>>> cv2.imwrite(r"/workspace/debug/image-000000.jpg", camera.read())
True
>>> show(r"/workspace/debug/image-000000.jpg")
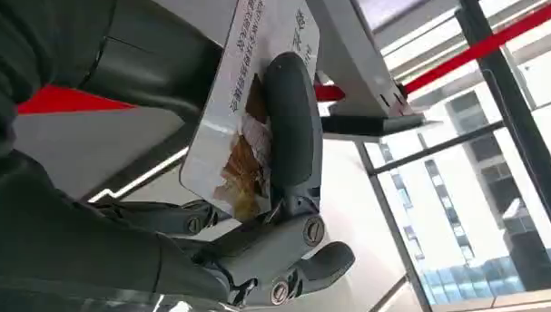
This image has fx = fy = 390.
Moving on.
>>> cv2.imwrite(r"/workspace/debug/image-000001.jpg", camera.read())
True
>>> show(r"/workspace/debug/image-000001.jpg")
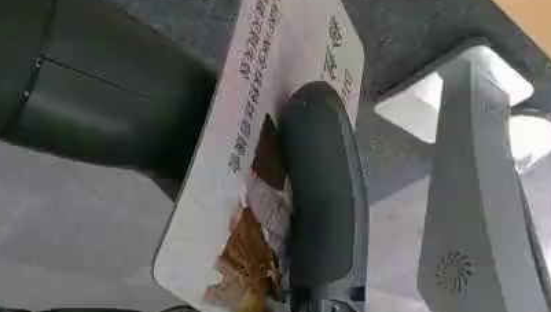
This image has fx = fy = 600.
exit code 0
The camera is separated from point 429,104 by 1.5 metres.
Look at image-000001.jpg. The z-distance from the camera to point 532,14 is 0.3 metres.
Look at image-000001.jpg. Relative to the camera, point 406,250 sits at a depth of 2.3 metres.
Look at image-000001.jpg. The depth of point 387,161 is 1.7 metres.
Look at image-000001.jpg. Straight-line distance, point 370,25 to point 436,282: 0.6 metres.
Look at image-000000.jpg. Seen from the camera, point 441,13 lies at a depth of 3.2 metres.
